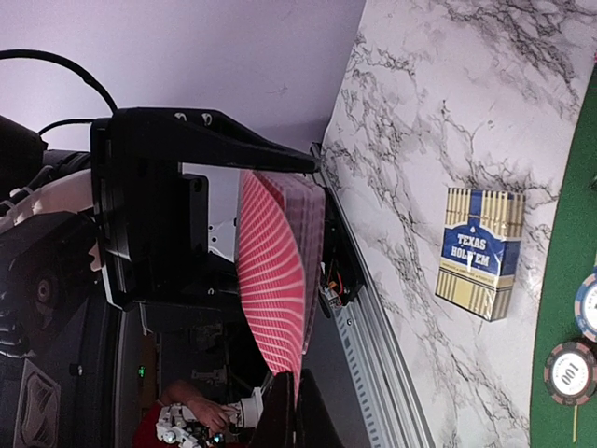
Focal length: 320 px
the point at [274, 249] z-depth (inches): 3.9
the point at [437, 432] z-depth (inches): 9.4
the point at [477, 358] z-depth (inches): 8.4
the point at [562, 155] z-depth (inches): 5.9
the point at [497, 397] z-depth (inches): 7.2
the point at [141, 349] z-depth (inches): 164.0
